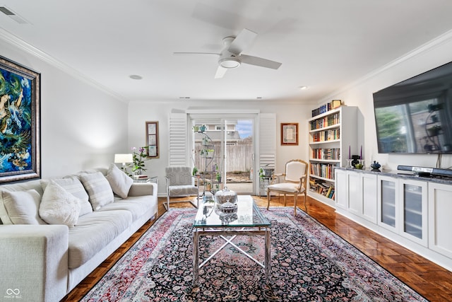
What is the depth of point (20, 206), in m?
1.889
